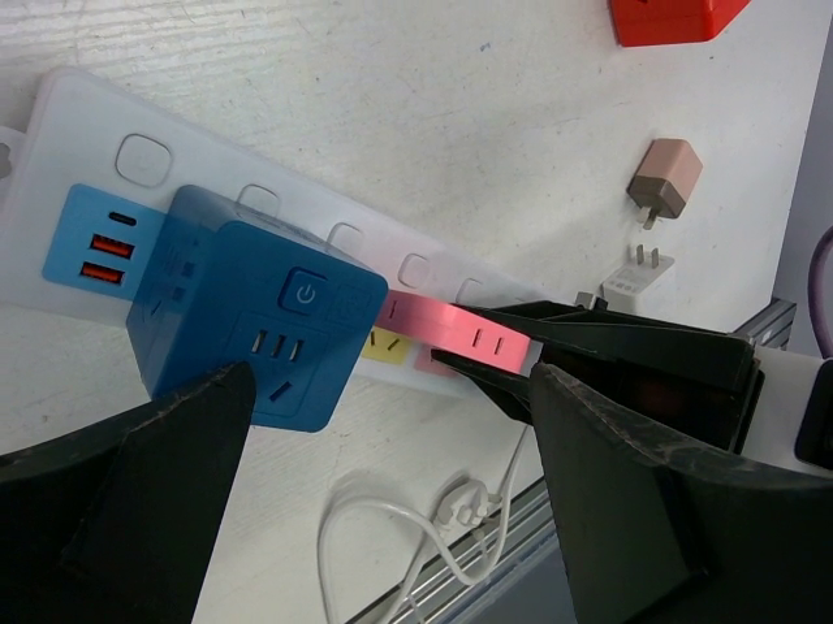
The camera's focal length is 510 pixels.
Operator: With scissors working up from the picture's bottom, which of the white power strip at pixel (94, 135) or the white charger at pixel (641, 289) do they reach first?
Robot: the white charger
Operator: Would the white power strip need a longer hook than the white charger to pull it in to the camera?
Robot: no
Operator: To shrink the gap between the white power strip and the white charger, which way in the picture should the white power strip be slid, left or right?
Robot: right
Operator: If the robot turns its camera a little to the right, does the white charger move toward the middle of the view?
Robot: yes
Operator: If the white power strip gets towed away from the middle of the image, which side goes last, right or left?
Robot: right
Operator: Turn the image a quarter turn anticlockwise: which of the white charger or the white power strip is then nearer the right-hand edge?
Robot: the white charger
